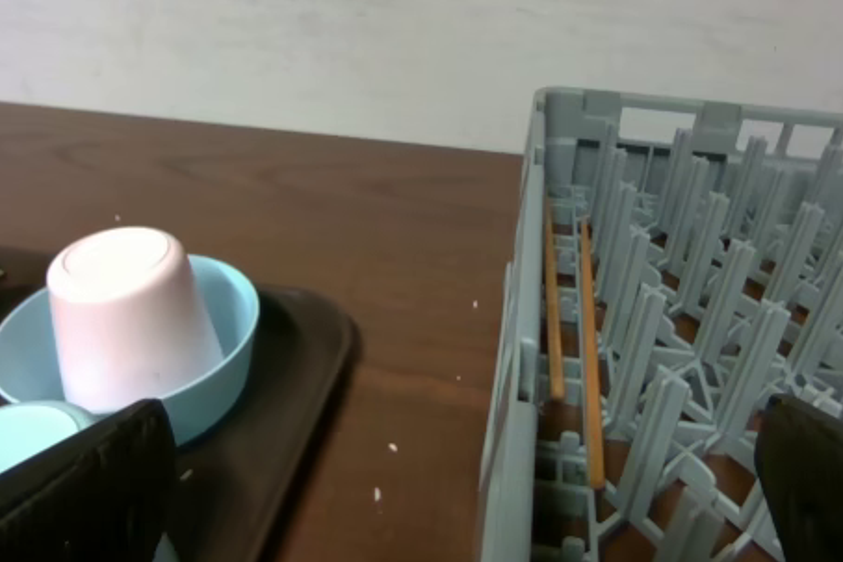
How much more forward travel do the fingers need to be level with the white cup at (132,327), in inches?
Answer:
5.5 inches
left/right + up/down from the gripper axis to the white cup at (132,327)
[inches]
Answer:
left by 5.3 inches, then down by 2.8 inches
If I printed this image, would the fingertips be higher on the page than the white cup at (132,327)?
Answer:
no
